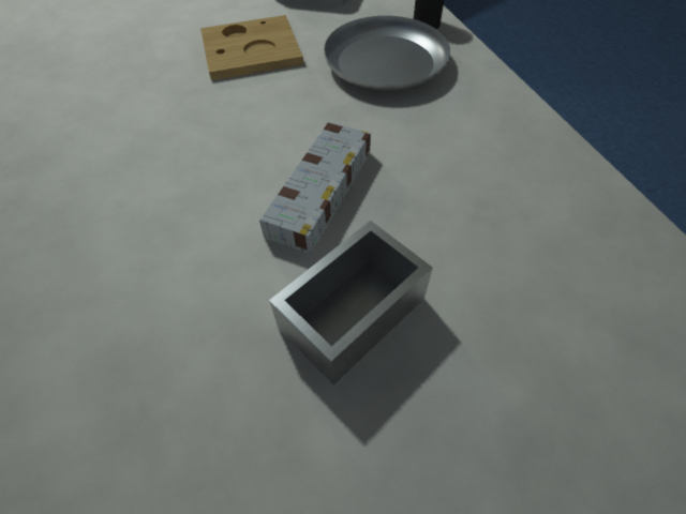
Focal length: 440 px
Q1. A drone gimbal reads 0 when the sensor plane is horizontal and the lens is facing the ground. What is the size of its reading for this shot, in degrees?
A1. Approx. 35°

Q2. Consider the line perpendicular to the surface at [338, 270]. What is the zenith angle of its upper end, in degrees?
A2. Approx. 90°

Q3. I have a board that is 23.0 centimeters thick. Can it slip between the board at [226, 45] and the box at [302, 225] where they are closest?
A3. No

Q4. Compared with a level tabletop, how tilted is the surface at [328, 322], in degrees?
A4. Approx. 0°

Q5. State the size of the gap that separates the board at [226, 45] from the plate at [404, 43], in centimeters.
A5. Approx. 2.9 centimeters

